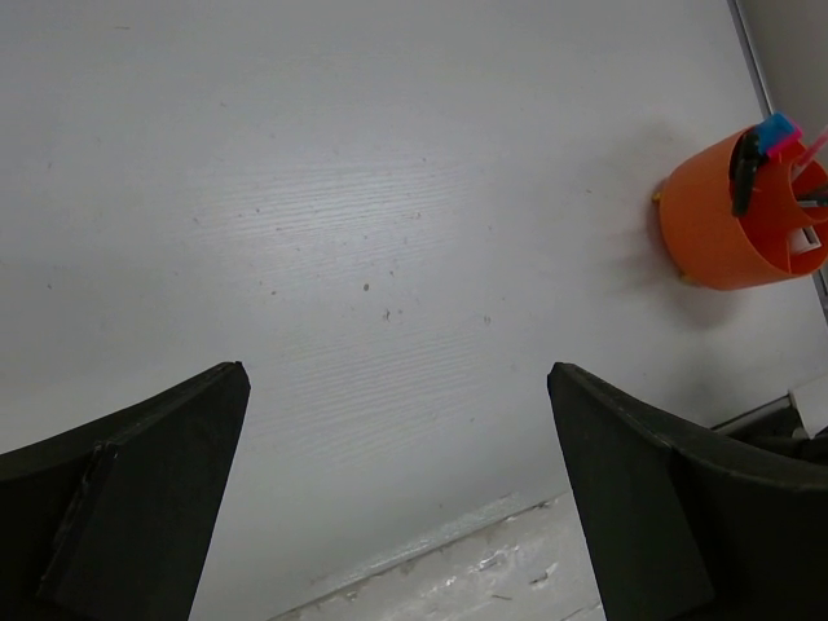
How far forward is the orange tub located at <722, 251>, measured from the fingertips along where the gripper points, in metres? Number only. 0.251
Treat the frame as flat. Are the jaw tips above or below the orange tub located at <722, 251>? below
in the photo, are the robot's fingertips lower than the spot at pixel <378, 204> yes
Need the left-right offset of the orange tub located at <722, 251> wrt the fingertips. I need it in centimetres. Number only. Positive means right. 28.3
